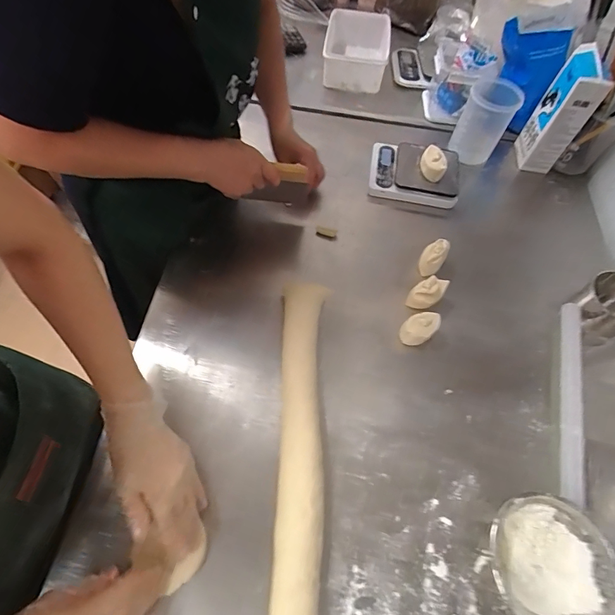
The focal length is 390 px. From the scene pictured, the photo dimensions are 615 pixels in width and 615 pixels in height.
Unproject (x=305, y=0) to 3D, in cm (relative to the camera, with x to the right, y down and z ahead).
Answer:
(-0.4, -82.6, 105.2)

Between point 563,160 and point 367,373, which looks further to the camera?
point 563,160

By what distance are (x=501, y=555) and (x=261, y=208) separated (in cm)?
64.2

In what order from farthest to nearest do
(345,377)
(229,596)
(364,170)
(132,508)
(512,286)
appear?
1. (364,170)
2. (512,286)
3. (345,377)
4. (229,596)
5. (132,508)

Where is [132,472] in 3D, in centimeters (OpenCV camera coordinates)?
(-18.2, 17.2, 40.6)

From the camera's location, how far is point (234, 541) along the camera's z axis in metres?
0.488

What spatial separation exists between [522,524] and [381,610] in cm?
20.6

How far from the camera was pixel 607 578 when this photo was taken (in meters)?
0.452

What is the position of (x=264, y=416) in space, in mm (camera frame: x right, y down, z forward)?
(-61, 155, 555)

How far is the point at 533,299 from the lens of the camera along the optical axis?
0.669m

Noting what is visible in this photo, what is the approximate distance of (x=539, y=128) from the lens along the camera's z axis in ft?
2.549

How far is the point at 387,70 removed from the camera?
939mm

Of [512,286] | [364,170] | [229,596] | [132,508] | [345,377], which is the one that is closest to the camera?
[132,508]

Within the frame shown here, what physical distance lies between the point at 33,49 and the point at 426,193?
0.617 metres

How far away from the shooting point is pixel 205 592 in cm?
45.5

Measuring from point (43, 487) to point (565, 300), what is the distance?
0.803 m

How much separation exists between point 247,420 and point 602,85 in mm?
798

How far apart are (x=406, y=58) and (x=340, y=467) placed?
968 mm

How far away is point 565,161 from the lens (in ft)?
2.667

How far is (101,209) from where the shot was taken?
606mm

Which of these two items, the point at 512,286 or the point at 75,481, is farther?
the point at 512,286

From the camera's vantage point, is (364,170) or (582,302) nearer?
(582,302)

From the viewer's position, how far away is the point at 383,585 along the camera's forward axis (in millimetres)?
467
